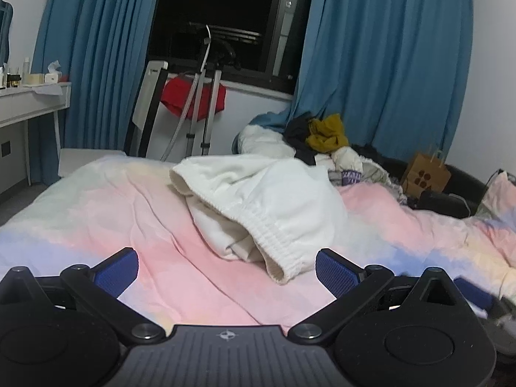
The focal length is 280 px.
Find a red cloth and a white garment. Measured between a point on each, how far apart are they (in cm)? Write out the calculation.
Red cloth: at (176, 91), depth: about 156.4 cm
White garment: at (254, 208), depth: about 49.2 cm
Offset in the image plane: about 69.3 cm
Depth offset = 156.4 - 49.2 = 107.2 cm
Total distance = sqrt(offset in the image plane^2 + depth offset^2) = sqrt(69.3^2 + 107.2^2) = 127.6 cm
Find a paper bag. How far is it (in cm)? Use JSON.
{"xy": [427, 171], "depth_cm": 148.9}
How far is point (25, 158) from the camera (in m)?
1.75
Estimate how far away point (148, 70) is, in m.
1.49
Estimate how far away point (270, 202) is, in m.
0.50
